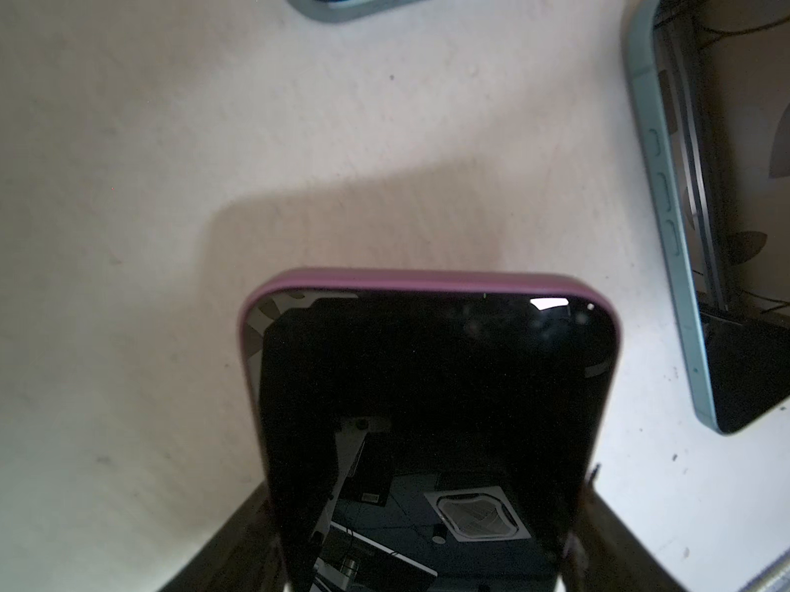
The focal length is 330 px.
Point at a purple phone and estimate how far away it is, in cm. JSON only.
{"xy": [404, 509], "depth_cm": 7.8}
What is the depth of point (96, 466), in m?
0.085
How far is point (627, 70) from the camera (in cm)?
9.2
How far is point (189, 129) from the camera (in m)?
0.073
